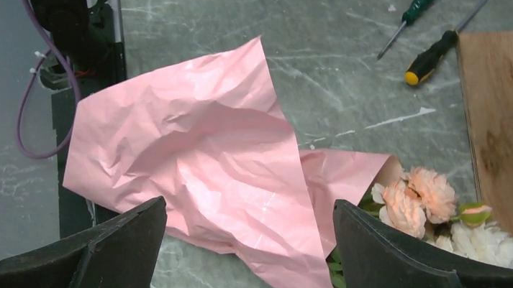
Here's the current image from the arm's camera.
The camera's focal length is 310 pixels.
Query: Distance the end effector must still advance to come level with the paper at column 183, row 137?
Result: The paper at column 183, row 137 is 158 millimetres ahead.
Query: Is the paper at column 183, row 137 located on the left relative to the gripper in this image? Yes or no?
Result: yes
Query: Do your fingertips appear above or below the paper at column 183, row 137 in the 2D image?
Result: In the 2D image, the fingertips are below the paper at column 183, row 137.
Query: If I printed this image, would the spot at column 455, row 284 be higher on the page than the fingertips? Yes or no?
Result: No.
